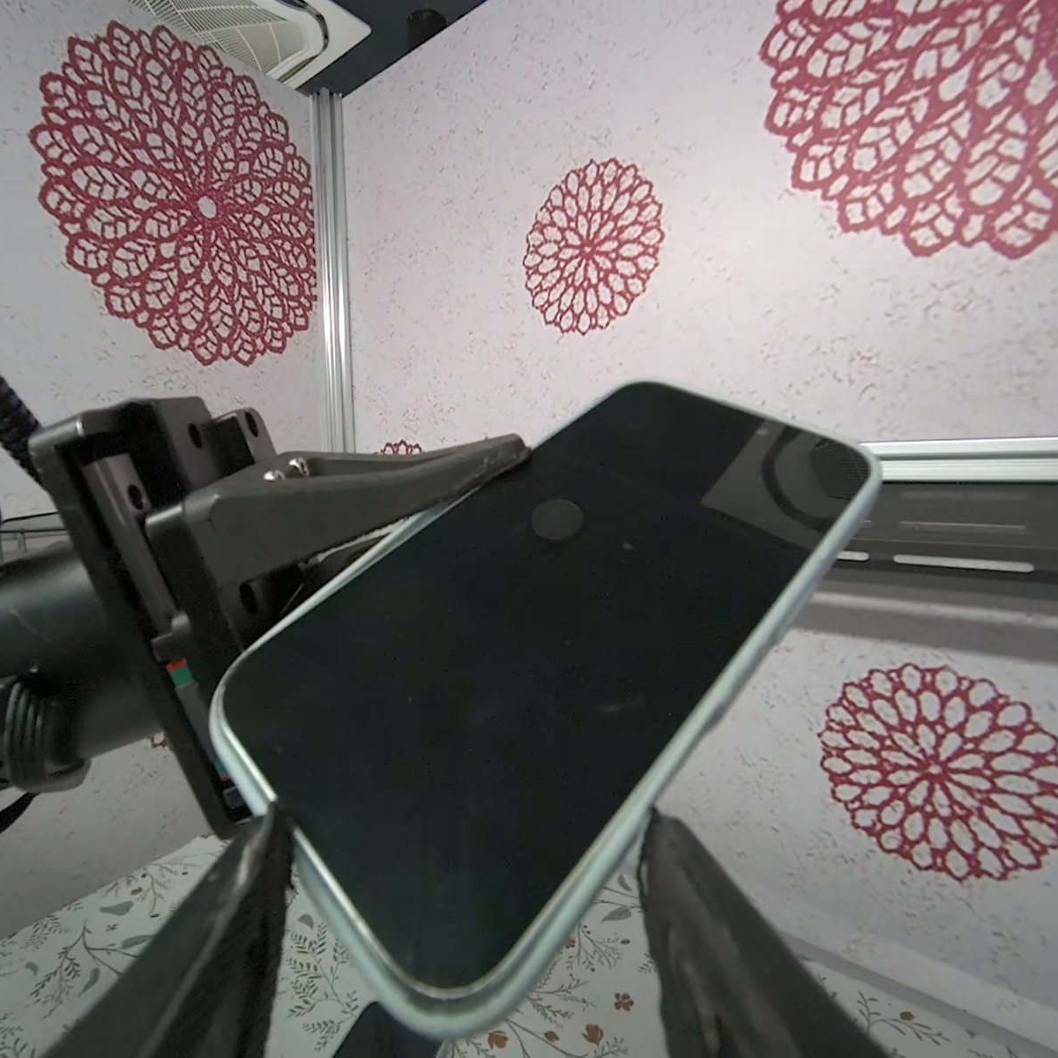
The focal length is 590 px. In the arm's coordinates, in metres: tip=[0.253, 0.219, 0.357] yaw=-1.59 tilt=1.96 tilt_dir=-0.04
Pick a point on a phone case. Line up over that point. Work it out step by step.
Phone case: at (437, 1011)
Where the gripper would land: (465, 852)
Gap right in the image ≈ -0.004 m
Gap up in the image ≈ -0.022 m
Image right, in the arm's axes = (cos(yaw), sin(yaw)) = (cos(-1.59), sin(-1.59)) = (-0.019, -1.000)
Image up, in the arm's axes = (-sin(yaw), cos(yaw)) = (1.000, -0.019)
Move = gap right × image right + gap up × image up = -0.004 × (-0.019, -1.000) + (-0.022) × (1.000, -0.019) = (-0.022, 0.004) m
Goal = tip + move = (0.253, 0.219) + (-0.022, 0.004) = (0.231, 0.223) m
Length of the move = √((-0.022)² + 0.004²) = 0.022 m
Lined up already (within 0.02 m)? 0.022 ≥ 0.02, so no
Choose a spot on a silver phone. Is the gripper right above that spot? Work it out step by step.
Silver phone: at (467, 718)
Where the gripper would land: (465, 852)
Gap right in the image ≈ 0.002 m
Gap up in the image ≈ 0.010 m
Image right, in the arm's axes = (cos(yaw), sin(yaw)) = (cos(-1.59), sin(-1.59)) = (-0.019, -1.000)
Image up, in the arm's axes = (-sin(yaw), cos(yaw)) = (1.000, -0.019)
Move = gap right × image right + gap up × image up = 0.002 × (-0.019, -1.000) + 0.010 × (1.000, -0.019) = (0.010, -0.002) m
Goal = tip + move = (0.253, 0.219) + (0.010, -0.002) = (0.263, 0.217) m
Length of the move = √(0.010² + (-0.002)²) = 0.010 m
Lined up (within 0.02 m)? 0.010 < 0.02, so yes
